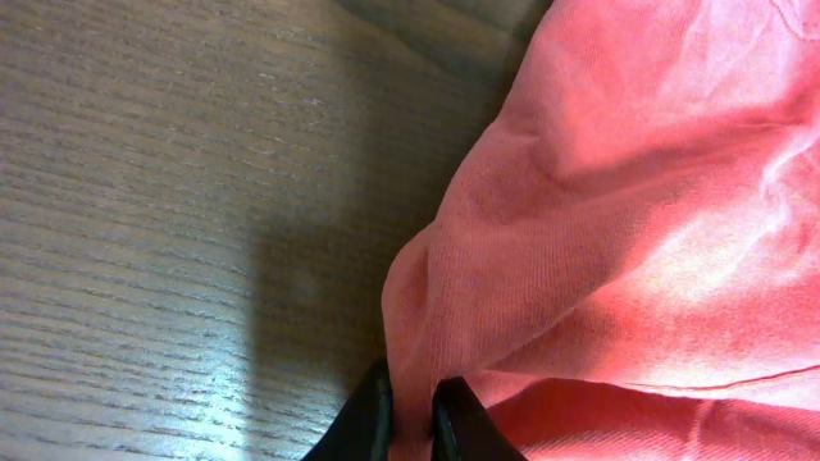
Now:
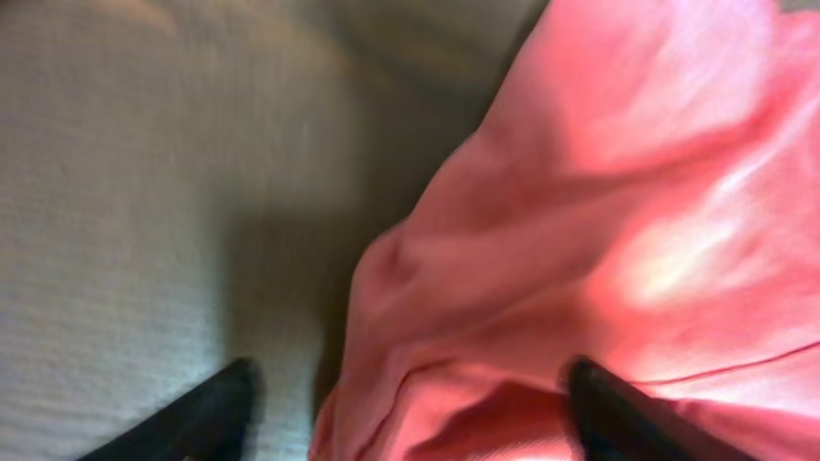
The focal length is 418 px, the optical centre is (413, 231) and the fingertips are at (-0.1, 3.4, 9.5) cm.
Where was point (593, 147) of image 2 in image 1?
[621, 131]
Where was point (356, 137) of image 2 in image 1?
[367, 118]
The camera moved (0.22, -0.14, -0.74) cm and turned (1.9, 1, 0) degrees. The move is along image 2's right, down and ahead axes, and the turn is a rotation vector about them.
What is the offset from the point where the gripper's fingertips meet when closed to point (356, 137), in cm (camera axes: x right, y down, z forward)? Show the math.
In image 1: (367, 118)
Lens distortion: small
Corrected for the turn = (367, 118) rotated by (-1.9, -1, 0) degrees = (360, 133)
Parallax in x = 360 - 356 = 4 px, too small to triangulate
Estimated depth ≈ 13.7 cm
Right of the camera = (x - centre x) * depth / focal length = (356 - 413) * 13.7 / 418 = -1.9 cm
Down from the camera = (y - centre y) * depth / focal length = (137 - 231) * 13.7 / 418 = -3.1 cm
From the fingertips = (right, down, depth) - fingertips = (-1.9, -3.1, 13.7) - (-0.1, 3.4, 9.5) = (-1.8, -6.5, 4.2) cm
Between the fingers? no
